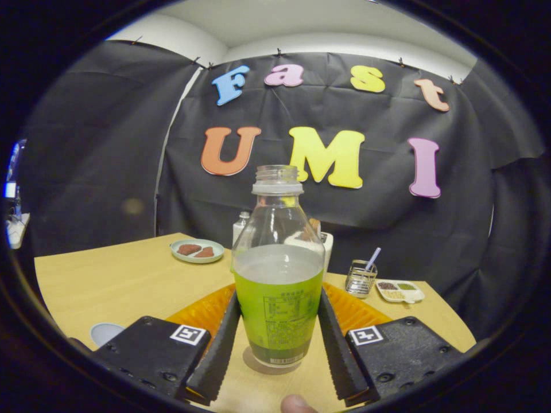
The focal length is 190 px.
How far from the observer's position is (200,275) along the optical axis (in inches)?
19.03

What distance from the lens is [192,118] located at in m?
0.942

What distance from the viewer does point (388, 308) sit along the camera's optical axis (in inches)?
14.38

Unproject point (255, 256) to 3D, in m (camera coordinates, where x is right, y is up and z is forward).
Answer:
(-0.012, -0.032, 0.101)

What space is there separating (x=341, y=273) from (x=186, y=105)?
1436 millimetres

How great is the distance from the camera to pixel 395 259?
599 mm

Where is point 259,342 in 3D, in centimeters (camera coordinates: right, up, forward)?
(-1.4, -12.2, 10.5)

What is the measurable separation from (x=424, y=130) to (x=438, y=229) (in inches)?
19.85

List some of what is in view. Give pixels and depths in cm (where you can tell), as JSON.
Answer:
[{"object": "table", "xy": [128, 281]}, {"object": "bottle", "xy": [279, 275], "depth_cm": 9.4}]

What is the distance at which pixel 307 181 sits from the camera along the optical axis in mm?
727

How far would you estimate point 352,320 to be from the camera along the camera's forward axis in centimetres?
7.8

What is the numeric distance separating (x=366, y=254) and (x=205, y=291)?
1.948 ft

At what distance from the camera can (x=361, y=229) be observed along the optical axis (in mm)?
652

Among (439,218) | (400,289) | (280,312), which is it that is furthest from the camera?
(439,218)

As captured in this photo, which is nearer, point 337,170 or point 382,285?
point 382,285

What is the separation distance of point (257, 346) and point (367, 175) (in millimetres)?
709

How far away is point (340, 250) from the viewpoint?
0.679 meters

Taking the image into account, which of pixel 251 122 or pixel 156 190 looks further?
pixel 156 190
